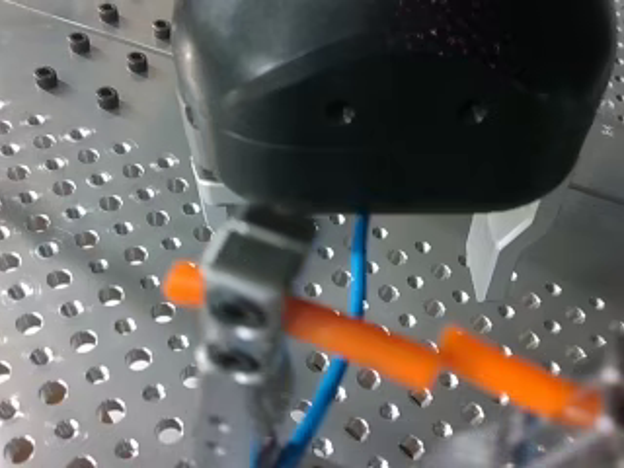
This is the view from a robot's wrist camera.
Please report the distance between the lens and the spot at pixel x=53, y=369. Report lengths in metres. 0.200
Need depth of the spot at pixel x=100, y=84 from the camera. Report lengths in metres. 0.287
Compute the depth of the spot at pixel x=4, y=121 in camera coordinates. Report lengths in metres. 0.263
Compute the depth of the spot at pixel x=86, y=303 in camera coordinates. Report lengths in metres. 0.217
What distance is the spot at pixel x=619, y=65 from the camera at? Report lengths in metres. 0.379
